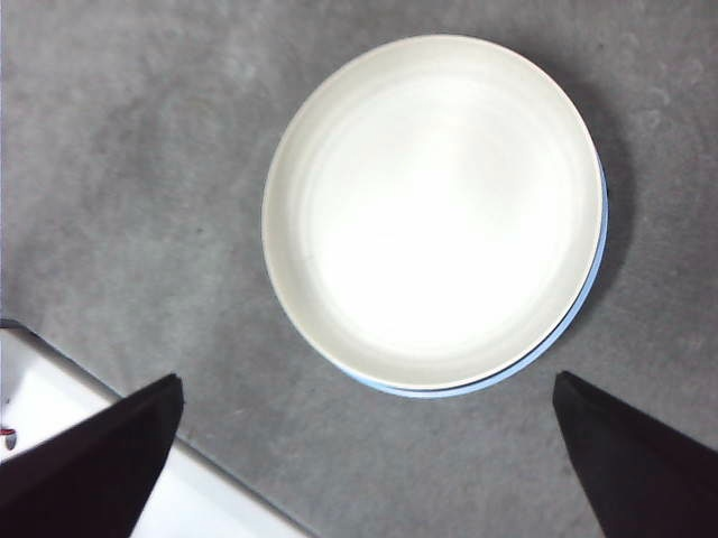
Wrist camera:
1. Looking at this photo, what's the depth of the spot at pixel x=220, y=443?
37.2 cm
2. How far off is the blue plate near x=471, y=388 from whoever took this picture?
27.3 cm
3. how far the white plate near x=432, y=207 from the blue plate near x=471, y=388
11.4 cm
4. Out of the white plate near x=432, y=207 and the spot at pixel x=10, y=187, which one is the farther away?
The spot at pixel x=10, y=187
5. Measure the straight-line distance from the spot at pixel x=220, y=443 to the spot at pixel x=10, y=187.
39.6 cm
